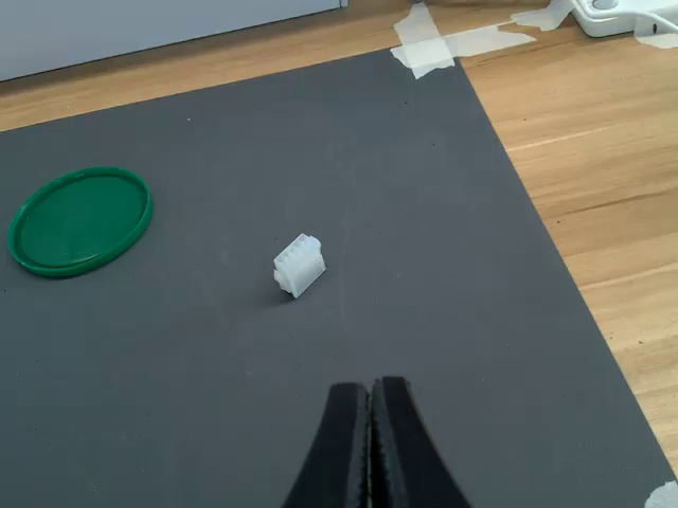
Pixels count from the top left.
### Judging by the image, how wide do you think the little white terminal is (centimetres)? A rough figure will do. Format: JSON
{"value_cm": 3}

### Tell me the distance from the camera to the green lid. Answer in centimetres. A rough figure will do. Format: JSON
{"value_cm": 40}

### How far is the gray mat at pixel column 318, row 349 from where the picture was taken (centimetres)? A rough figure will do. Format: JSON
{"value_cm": 32}

